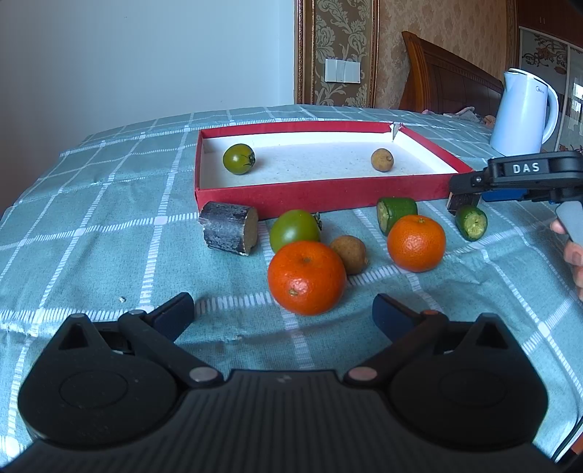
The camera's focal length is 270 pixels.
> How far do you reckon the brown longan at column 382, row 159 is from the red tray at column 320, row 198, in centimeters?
13.3 centimeters
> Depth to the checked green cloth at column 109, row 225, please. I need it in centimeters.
22.2 centimeters
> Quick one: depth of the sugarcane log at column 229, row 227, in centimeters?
17.6 centimeters
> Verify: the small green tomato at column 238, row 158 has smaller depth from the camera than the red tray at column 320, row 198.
no
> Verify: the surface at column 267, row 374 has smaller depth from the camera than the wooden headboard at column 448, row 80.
yes
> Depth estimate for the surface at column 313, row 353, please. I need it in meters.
0.129 meters
